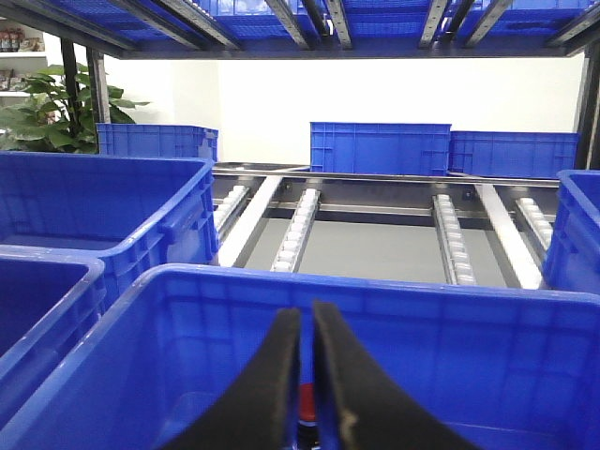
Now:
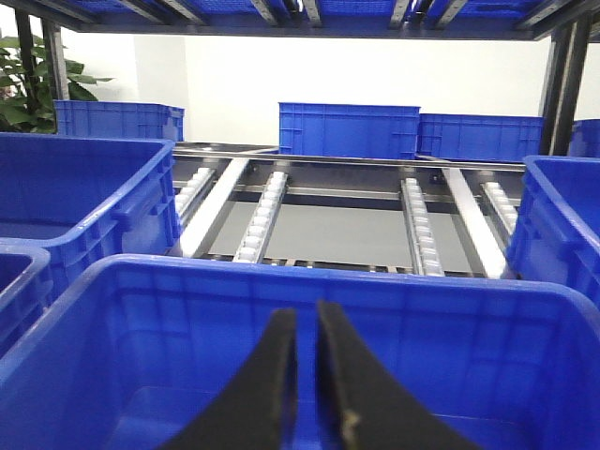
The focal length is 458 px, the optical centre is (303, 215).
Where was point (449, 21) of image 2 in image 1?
[479, 39]
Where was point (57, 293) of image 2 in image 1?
[110, 301]
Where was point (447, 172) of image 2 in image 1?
[480, 189]
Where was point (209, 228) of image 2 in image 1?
[245, 243]
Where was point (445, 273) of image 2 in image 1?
[480, 288]
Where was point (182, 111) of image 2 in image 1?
[216, 132]
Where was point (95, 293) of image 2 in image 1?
[146, 300]
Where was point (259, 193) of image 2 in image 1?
[292, 210]
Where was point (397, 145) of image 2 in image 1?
[429, 162]
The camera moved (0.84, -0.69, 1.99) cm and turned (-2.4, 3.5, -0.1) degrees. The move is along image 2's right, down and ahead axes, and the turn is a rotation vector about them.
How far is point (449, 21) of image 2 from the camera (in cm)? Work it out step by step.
In image 1: (479, 39)
Lens distortion: small
Without the rotation = (479, 39) rotated by (2.4, -3.5, 0.1) degrees = (451, 21)
Parallax in x = 451 - 449 = 2 px, too small to triangulate
Depth ~ 157.1 cm
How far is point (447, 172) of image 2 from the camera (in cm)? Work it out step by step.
In image 1: (480, 189)
Lens distortion: small
Without the rotation = (480, 189) rotated by (2.4, -3.5, 0.1) degrees = (449, 171)
Parallax in x = 449 - 447 = 2 px, too small to triangulate
Depth ~ 95.7 cm
